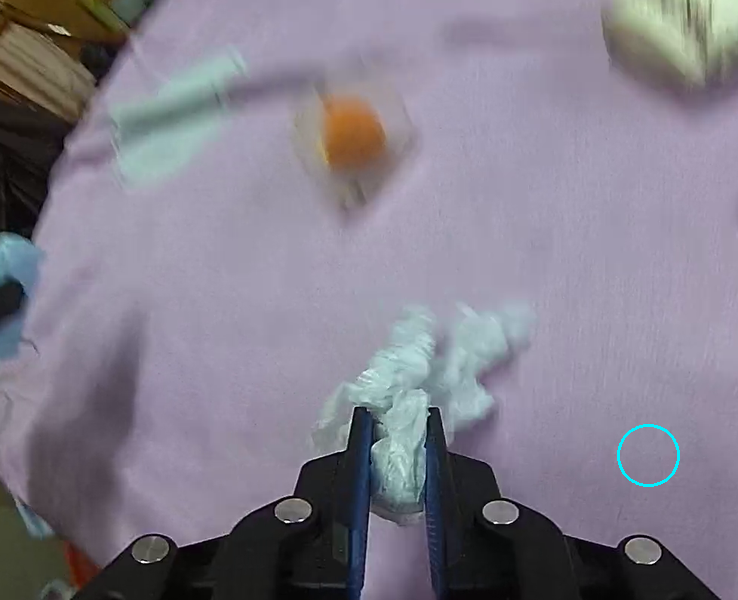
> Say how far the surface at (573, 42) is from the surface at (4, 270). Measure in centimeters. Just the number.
29.4
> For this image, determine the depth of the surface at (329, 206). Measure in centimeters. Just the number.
22.0
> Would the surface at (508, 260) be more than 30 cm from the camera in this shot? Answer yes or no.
no
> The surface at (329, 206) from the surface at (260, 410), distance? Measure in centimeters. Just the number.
10.0
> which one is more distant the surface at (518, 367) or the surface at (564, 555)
surface at (518, 367)
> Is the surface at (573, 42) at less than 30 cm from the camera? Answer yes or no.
yes
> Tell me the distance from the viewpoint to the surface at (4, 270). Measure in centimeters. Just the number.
16.7
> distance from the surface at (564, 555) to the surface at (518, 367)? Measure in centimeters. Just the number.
9.7
